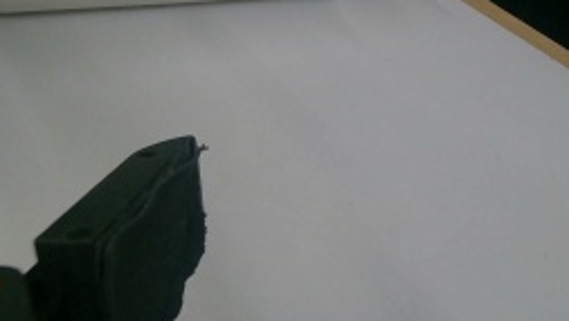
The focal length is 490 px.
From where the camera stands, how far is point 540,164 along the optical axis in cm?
29.3

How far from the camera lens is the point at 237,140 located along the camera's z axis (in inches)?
10.16

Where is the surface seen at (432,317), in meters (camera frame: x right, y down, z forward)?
(0.062, 0.065, 0.200)

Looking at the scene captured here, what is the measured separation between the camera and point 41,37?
292 mm

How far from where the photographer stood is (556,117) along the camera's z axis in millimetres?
341

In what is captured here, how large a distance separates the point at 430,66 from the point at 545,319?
20.9cm

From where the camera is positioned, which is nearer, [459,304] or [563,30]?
[459,304]

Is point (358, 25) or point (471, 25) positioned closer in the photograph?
point (358, 25)

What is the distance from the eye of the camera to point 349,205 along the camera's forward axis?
238mm

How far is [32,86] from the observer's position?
0.853 ft

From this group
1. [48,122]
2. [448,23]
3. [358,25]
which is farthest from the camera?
[448,23]

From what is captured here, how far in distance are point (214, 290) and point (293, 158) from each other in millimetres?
86

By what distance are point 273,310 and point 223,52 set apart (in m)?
0.181

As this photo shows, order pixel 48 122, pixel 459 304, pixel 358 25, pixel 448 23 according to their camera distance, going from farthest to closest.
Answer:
pixel 448 23 → pixel 358 25 → pixel 48 122 → pixel 459 304

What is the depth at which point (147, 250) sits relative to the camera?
76 millimetres

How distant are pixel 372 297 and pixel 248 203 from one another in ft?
0.227

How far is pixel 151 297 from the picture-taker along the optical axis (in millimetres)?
78

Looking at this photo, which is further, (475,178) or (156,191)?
(475,178)

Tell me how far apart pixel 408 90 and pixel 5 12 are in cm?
24.8

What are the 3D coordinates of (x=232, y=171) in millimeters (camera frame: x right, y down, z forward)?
(-24, 5, 241)

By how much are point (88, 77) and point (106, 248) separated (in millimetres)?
230

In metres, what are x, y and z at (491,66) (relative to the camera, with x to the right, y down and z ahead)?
(0.171, -0.078, 0.381)

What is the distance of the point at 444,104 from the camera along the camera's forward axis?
0.323 m
